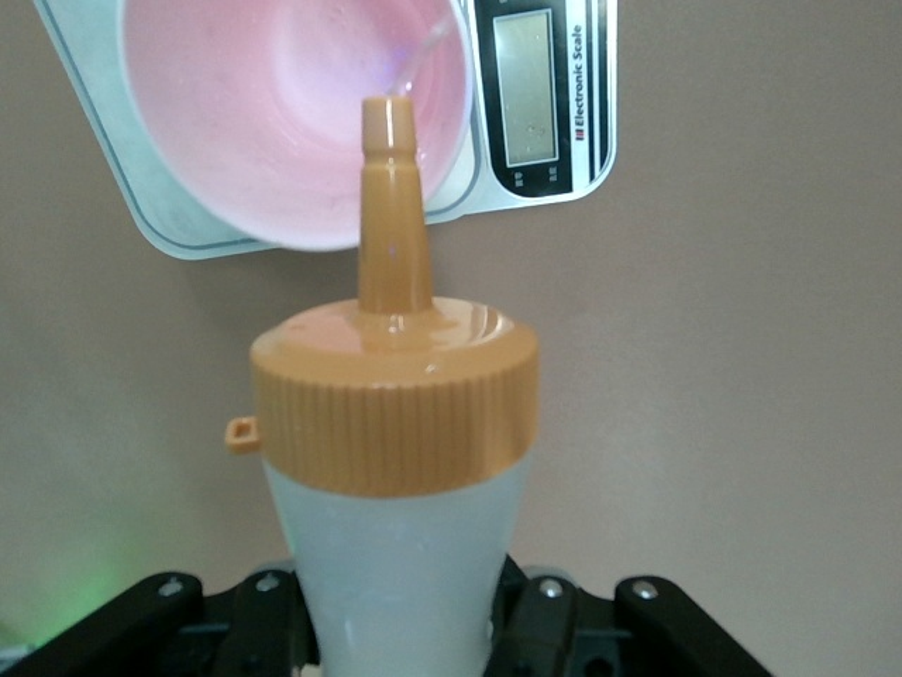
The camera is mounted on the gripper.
To grasp the thin nozzle at 396,267, the gripper must open about 1.4 cm.
